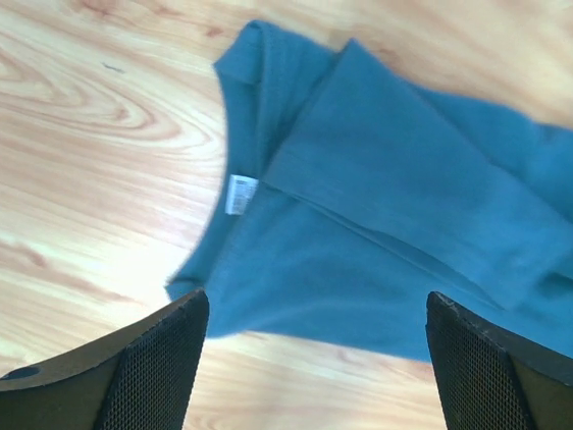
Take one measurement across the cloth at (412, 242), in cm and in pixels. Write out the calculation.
True span: about 19.1 cm
Edges: (400, 356), (429, 90)
Span in the image = sqrt((429 - 400)^2 + (356 - 90)^2) = 268 px
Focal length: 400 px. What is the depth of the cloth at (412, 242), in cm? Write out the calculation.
Depth = focal length * true span / span in the image = 400 * 19.1 / 268 = 28.5 cm
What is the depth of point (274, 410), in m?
0.315
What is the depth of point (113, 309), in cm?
28.1
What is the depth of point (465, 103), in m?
0.260
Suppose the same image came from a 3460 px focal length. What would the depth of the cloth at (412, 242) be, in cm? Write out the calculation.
Depth = focal length * true span / span in the image = 3460 * 19.1 / 268 = 246.6 cm
